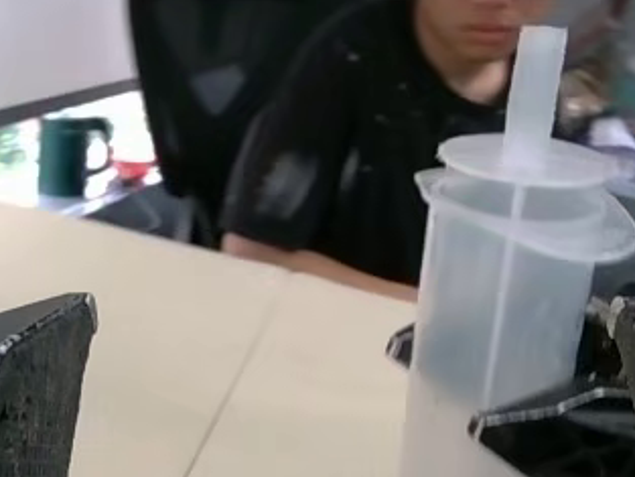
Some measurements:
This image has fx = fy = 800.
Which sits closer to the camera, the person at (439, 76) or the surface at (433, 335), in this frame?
surface at (433, 335)

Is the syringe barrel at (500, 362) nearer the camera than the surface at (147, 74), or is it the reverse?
syringe barrel at (500, 362)

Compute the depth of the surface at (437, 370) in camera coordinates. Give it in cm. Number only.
20.8

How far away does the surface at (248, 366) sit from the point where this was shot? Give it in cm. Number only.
57.9

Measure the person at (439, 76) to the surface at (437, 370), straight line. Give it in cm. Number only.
72.7

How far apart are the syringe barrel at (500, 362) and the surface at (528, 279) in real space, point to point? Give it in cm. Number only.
2.2

